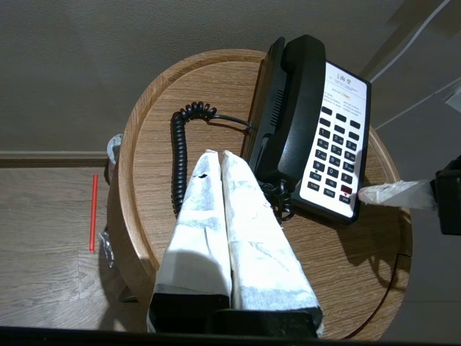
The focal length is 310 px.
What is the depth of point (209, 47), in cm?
54.8
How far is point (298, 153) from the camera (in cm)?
32.7
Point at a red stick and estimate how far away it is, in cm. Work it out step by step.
Pixel: (94, 184)
Edge pixels: (91, 253), (95, 174)
Size in pixels = sqrt((95 - 91)^2 + (253 - 174)^2) = 79 px
Real size: about 23.7 cm
Distance = focal length * real size / size in pixels = 310 * 23.7 / 79 = 93.0 cm
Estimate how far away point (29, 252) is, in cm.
78.3
